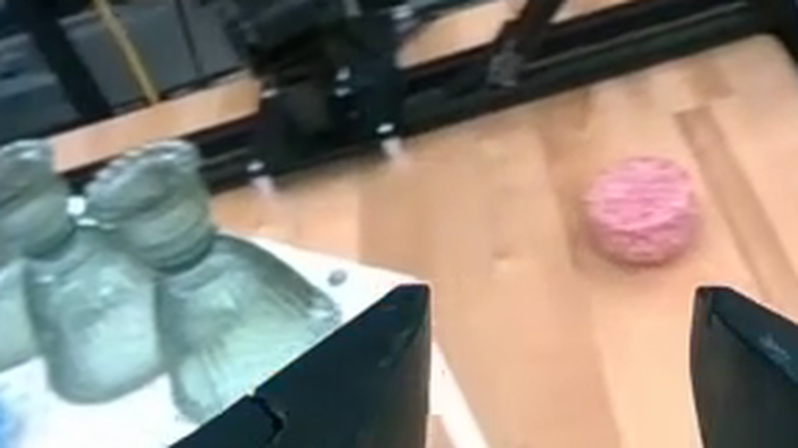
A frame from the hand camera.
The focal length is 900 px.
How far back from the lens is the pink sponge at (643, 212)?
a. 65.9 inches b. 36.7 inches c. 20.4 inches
c
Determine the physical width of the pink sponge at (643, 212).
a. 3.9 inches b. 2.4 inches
b
